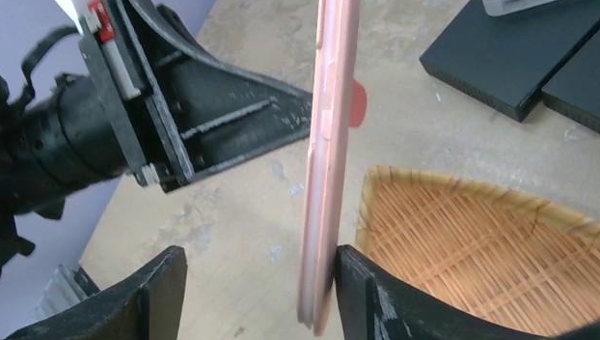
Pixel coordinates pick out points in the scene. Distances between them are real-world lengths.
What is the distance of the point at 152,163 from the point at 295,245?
0.759 feet

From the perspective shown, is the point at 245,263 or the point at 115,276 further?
the point at 115,276

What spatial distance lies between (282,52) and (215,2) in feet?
0.691

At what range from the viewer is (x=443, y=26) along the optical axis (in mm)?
420

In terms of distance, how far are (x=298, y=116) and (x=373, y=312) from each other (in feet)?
0.446

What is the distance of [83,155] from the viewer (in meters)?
0.216

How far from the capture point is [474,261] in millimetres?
310

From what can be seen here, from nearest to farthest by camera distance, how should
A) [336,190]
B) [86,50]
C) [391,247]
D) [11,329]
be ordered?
[336,190]
[86,50]
[391,247]
[11,329]

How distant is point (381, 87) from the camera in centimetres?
43.0

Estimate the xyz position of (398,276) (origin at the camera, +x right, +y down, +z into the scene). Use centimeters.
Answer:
(7.5, 8.2, 32.5)

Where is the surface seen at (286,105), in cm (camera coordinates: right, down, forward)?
(-0.7, -3.3, 21.7)

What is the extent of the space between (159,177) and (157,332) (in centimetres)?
10.5

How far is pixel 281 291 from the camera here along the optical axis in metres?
0.403

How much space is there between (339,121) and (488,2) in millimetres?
289

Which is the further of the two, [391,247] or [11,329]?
[11,329]

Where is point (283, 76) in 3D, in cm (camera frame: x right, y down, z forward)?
(-2.2, -11.3, 51.7)

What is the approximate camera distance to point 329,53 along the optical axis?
12.5 cm

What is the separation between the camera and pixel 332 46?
0.409ft

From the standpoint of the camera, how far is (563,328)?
0.272 metres

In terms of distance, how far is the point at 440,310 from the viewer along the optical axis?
0.295 ft

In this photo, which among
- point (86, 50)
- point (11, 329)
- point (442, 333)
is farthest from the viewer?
point (11, 329)

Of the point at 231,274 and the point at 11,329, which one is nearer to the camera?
the point at 231,274

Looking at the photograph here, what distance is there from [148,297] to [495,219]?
10.57 inches
